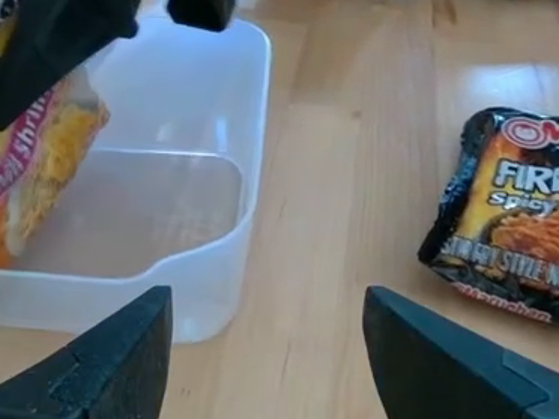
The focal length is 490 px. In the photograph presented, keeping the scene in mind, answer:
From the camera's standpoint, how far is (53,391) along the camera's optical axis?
5.7 cm

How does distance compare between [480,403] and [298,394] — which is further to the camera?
[298,394]

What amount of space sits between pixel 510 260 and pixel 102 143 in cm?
22.9

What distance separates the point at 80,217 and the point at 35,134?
0.205ft

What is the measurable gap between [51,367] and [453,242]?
0.198 m

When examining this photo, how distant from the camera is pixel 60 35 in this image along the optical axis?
0.181m

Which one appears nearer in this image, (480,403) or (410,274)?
(480,403)

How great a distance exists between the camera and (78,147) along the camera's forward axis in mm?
232

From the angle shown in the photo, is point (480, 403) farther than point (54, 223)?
No

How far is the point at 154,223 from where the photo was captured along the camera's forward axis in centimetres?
25.5

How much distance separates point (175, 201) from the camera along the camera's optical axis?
0.266 metres

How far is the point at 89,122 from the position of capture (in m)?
0.236

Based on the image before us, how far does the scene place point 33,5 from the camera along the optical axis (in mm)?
173

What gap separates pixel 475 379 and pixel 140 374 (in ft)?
0.163

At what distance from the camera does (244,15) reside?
39.8cm

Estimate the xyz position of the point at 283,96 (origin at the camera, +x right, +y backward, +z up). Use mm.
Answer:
(1, -331, 76)

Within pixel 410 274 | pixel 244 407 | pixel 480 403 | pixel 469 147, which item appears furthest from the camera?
pixel 469 147

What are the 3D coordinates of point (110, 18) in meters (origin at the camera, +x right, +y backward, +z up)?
(-0.072, -0.201, 0.082)

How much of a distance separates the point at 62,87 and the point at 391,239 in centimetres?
17.8

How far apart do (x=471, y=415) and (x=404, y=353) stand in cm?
1.9

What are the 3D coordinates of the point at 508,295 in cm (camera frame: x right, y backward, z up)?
(9.9, -22.4, -3.8)

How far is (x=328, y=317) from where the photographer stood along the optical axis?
8.93 inches

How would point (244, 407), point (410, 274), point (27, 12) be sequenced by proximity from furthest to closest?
point (410, 274)
point (244, 407)
point (27, 12)
